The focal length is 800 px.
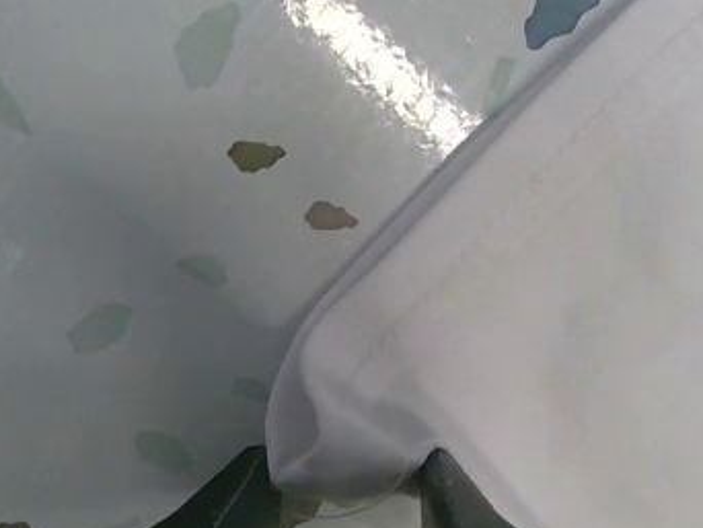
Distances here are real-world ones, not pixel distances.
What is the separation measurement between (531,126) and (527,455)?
0.065 metres

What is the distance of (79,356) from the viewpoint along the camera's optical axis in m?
0.136

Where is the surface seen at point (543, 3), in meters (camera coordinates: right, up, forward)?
(0.033, 0.044, 0.137)

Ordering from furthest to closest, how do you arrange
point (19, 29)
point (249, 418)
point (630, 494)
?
point (630, 494)
point (249, 418)
point (19, 29)

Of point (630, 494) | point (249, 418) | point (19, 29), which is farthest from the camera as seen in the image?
point (630, 494)

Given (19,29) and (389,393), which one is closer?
(19,29)

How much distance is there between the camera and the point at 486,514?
0.103 meters

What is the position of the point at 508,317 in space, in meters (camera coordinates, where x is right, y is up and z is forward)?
(0.029, -0.010, 0.148)

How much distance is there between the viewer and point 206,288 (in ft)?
0.451

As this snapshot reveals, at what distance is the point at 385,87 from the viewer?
0.135 metres

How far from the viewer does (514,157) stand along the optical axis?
142 mm

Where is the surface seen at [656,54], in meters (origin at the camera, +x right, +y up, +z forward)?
(0.054, 0.037, 0.142)

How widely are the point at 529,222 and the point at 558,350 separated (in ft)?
0.086

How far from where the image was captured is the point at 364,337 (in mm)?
143

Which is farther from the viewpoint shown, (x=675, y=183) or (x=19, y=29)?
(x=675, y=183)

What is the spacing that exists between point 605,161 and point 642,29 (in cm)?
2.3

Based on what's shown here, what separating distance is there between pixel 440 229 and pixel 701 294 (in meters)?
0.056

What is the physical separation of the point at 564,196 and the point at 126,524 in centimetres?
10.0

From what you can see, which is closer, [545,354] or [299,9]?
[299,9]

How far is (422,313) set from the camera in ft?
0.474

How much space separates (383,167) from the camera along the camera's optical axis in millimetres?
139

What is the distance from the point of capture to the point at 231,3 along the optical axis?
126 mm

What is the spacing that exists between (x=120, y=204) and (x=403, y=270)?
0.160 ft
